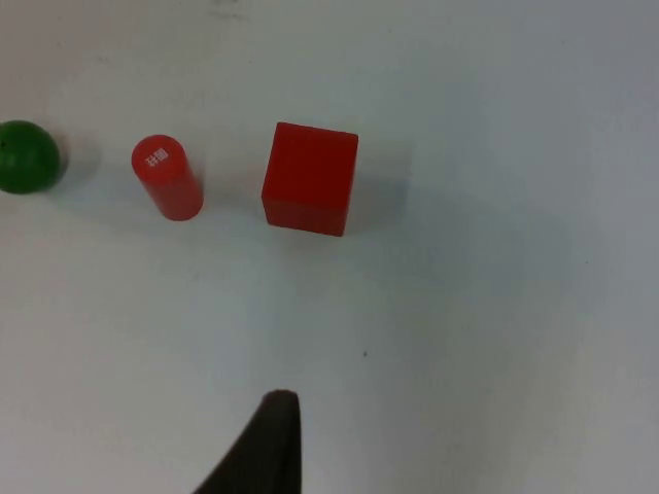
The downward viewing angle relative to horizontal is 71 degrees.
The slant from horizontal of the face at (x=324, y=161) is 0 degrees.
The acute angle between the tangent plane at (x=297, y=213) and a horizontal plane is 86 degrees.
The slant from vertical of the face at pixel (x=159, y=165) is 85 degrees.
